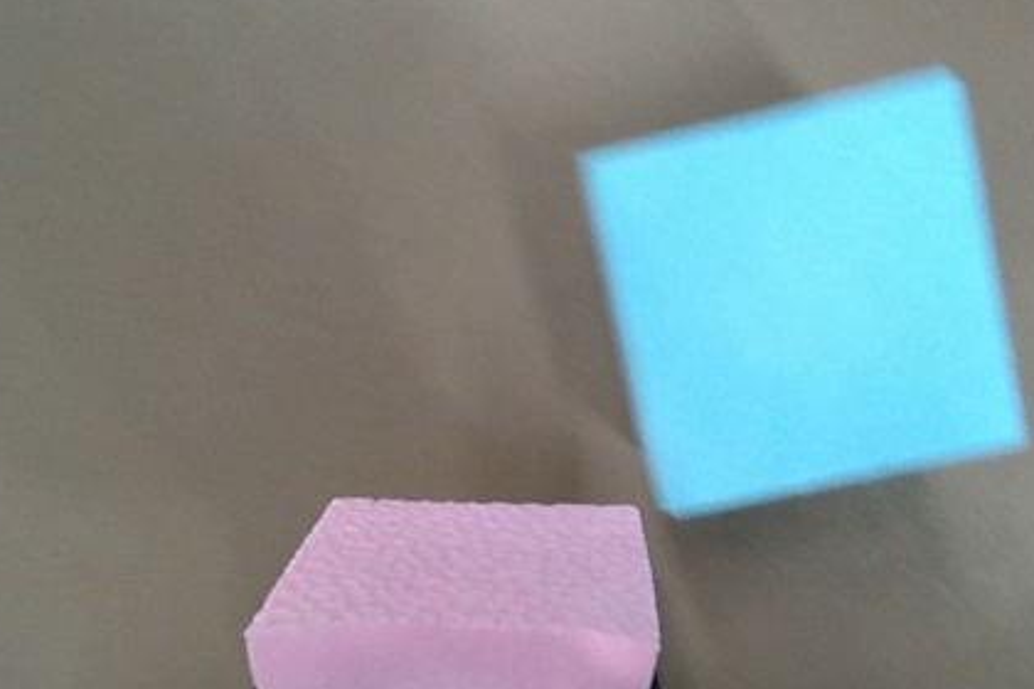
For the light blue block at (798, 259) to come early in a sideways sweep across the picture, which side should the sweep start on, right or left?
A. right B. left
A. right
After swapping the pink block at (454, 653) with the light blue block at (798, 259), is the light blue block at (798, 259) on the right or left side of the pink block at (454, 653), as seen by the camera?
A. right B. left
B. left
